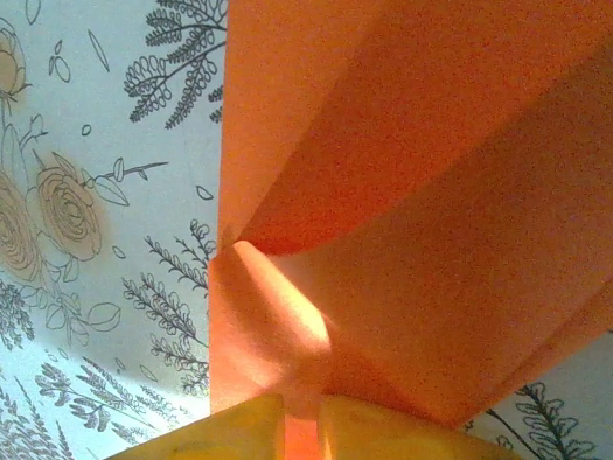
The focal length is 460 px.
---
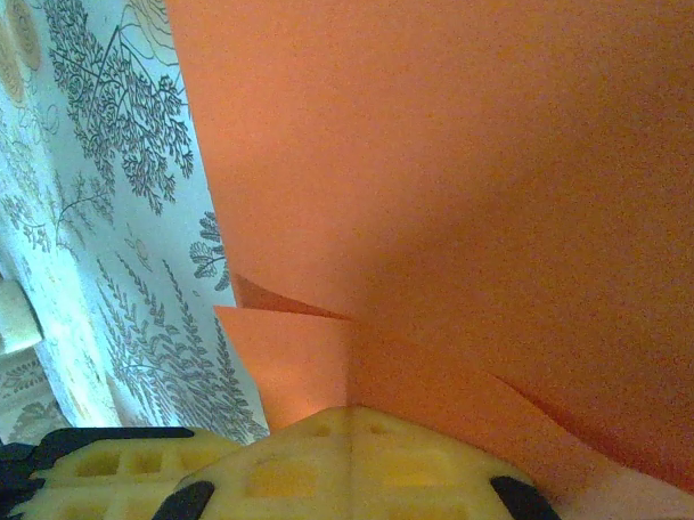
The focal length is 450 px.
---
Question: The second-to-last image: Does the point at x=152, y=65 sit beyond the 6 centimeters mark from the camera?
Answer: Yes

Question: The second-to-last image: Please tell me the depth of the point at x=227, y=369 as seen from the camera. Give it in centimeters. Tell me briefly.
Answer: About 9.9 centimeters.

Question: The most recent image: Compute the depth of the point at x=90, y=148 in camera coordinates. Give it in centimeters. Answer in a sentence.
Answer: The camera is 14.8 centimeters from the point at x=90, y=148.

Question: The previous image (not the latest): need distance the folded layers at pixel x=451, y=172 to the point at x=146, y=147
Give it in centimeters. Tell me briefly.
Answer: Roughly 6.2 centimeters in a straight line.

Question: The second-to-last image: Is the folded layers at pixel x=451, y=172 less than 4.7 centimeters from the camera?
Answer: No

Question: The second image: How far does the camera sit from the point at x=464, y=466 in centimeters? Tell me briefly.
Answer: Around 6.6 centimeters.

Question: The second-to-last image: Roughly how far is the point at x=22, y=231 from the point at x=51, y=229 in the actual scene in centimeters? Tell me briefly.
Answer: Just about 1.8 centimeters.

